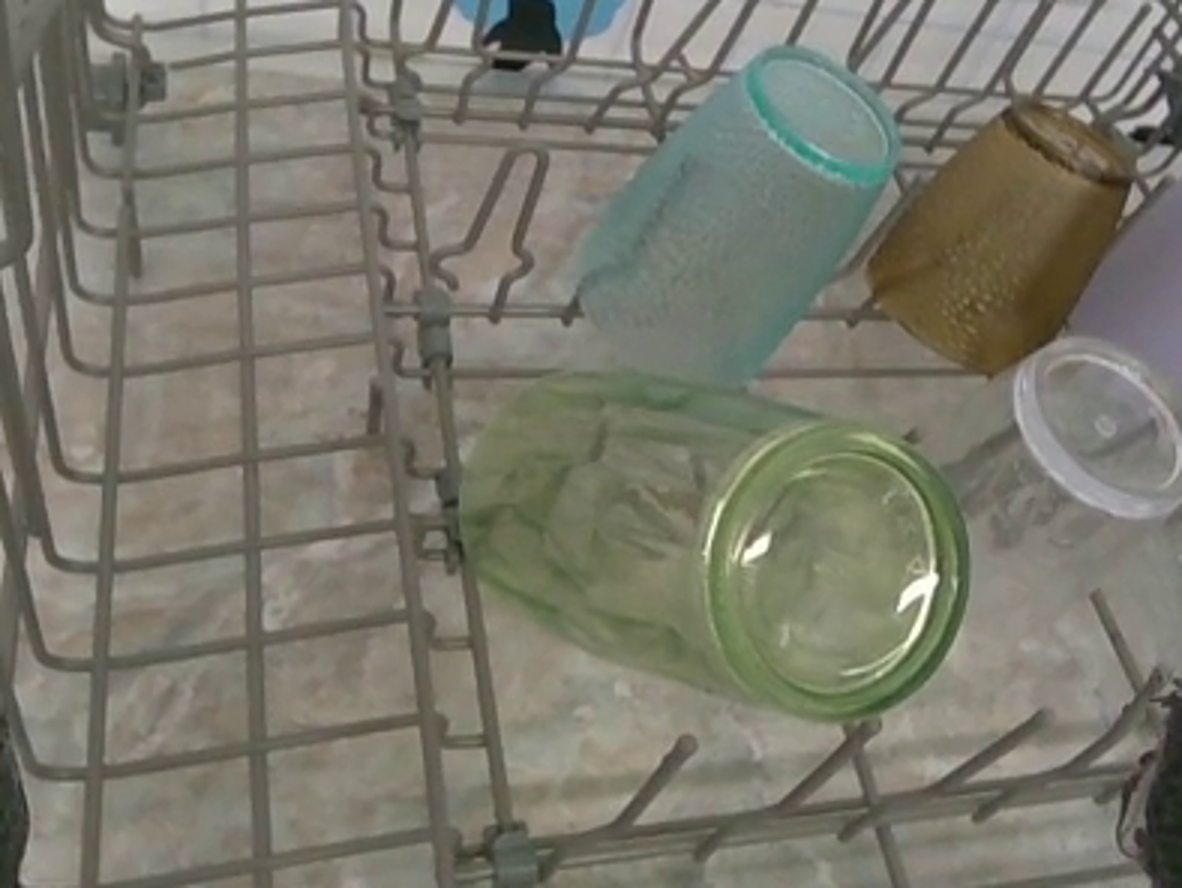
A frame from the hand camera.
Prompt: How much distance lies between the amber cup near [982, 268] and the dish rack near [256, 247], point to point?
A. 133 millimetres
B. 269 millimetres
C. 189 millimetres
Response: B.

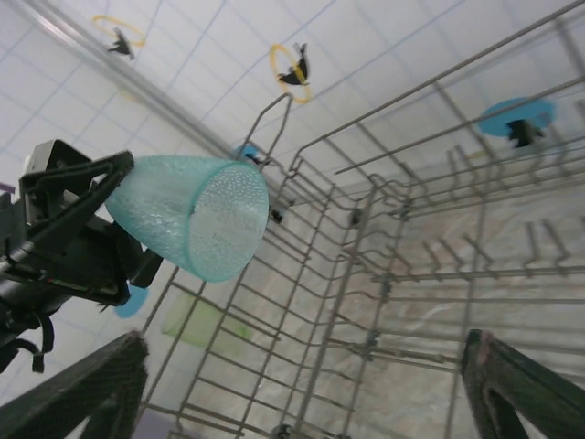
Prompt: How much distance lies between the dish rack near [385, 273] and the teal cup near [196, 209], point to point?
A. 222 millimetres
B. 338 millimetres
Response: B.

